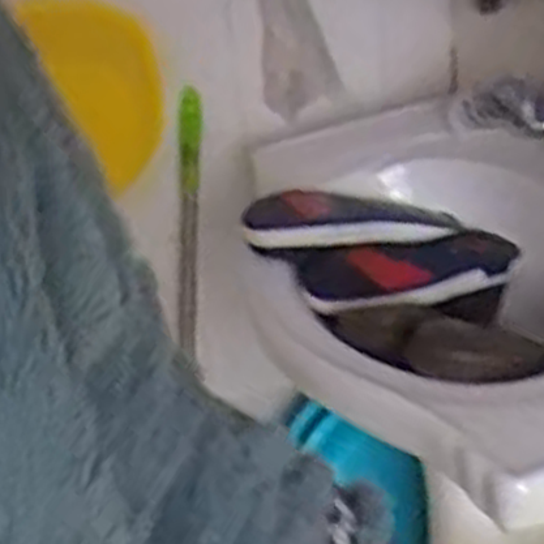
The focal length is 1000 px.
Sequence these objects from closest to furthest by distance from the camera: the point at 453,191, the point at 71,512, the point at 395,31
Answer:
1. the point at 71,512
2. the point at 453,191
3. the point at 395,31

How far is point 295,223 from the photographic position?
97.2cm

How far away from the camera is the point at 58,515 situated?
0.191 metres

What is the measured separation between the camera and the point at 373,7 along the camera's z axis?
118.3 centimetres

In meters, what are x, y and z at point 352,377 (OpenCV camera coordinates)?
(0.064, 0.084, 0.801)

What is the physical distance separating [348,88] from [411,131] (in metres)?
0.131

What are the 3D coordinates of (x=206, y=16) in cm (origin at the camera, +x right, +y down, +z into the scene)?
(-7.5, -29.6, 115.5)

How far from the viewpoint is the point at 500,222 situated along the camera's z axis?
1.007 metres

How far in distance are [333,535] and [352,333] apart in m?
0.466

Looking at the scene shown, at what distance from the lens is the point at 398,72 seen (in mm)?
1207

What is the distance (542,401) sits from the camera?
0.753 m

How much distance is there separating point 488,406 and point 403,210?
0.319 metres

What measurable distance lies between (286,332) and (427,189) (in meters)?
0.312

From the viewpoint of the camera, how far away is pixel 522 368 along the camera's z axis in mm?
807

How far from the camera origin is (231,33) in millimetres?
1158

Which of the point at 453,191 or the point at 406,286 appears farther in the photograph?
the point at 453,191

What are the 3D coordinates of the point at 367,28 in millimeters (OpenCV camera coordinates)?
(115, -294, 1196)

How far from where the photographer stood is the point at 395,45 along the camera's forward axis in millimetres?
1191

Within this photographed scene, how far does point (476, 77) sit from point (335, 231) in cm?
30.8

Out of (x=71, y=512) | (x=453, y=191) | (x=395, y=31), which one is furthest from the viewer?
(x=395, y=31)

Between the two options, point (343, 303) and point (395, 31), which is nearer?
point (343, 303)

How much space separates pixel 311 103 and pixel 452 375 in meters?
0.489

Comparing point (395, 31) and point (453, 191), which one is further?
point (395, 31)
